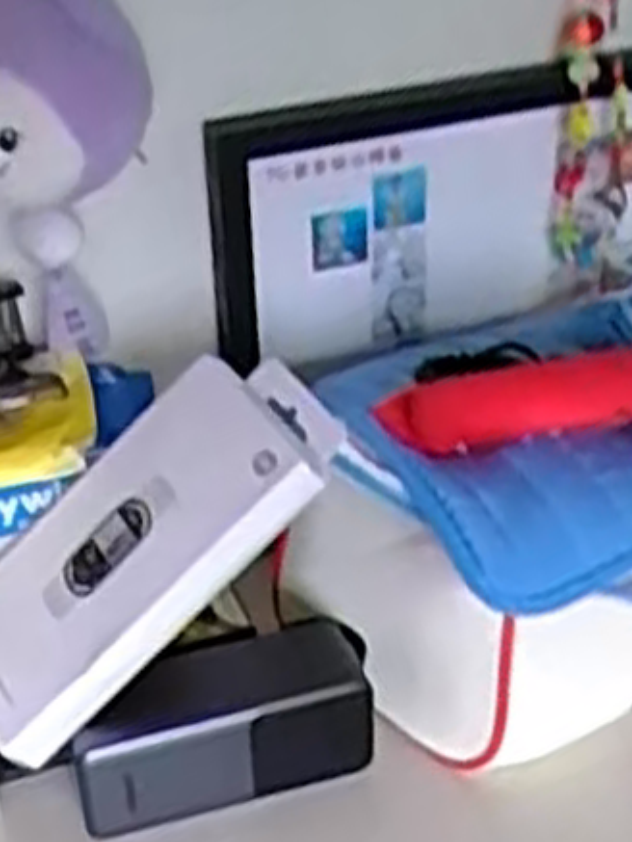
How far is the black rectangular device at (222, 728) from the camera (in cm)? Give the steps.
Edges: (73, 762), (369, 683)
True size: about 13.4 cm
Size in the image = sqrt((369 - 73)^2 + (762 - 683)^2) = 306 px
Focal length: about 1480 px
Distance = focal length * true size / size in the image = 1480 * 13.4 / 306 = 64.8 cm
